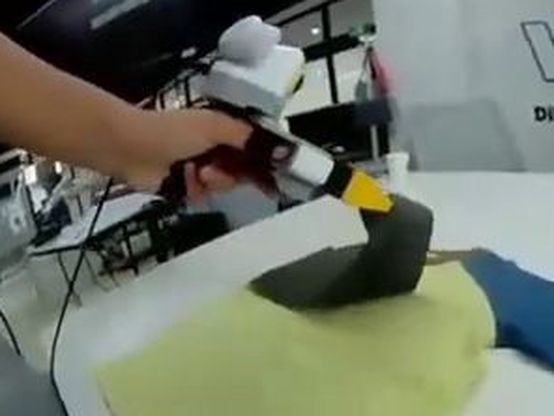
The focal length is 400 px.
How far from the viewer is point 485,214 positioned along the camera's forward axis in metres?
0.633

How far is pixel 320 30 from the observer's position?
412.7cm

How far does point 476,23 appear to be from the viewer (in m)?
2.431

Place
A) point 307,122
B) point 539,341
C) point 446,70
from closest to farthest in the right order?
1. point 539,341
2. point 446,70
3. point 307,122

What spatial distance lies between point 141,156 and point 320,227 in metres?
0.514

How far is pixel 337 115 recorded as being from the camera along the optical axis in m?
3.544

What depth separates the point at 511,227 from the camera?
1.776 feet

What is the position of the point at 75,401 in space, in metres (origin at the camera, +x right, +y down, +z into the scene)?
(-0.234, 0.182, 0.356)

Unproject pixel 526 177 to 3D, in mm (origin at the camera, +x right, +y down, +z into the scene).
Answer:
(660, -113, 927)

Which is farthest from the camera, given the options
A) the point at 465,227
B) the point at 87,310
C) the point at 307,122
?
the point at 307,122

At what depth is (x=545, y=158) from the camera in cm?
224.9

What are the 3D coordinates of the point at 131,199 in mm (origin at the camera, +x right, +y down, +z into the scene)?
(-354, -36, 922)

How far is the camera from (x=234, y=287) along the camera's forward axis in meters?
0.553

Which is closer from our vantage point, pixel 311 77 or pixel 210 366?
pixel 210 366

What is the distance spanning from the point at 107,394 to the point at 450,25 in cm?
285.5

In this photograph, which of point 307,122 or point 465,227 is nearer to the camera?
point 465,227

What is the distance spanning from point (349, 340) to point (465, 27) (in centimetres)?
274.1

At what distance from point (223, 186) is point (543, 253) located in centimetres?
39.2

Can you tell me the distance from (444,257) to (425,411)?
273 millimetres

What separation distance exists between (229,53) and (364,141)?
9.080 ft

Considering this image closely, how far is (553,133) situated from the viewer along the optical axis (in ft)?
7.146

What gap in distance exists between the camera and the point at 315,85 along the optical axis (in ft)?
14.211

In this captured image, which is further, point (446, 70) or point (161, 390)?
point (446, 70)
